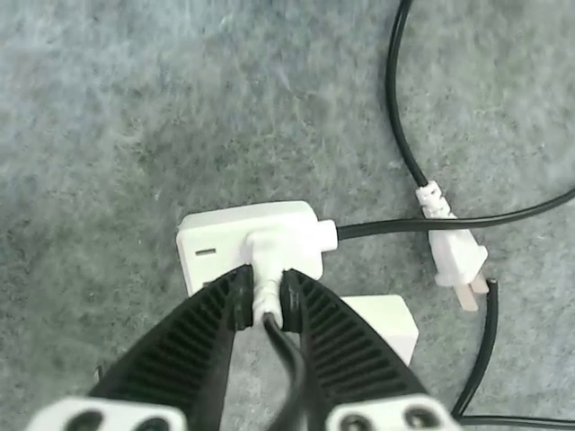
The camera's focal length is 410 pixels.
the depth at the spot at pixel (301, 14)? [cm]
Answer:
About 13.4 cm.
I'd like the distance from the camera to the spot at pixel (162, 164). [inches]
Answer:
About 5.6 in.
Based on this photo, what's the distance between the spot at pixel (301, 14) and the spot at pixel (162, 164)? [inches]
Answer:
About 2.7 in.
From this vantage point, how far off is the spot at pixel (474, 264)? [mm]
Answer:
About 158 mm.
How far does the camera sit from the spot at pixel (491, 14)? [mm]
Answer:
About 140 mm.
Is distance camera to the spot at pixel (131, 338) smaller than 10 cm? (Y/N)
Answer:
N.
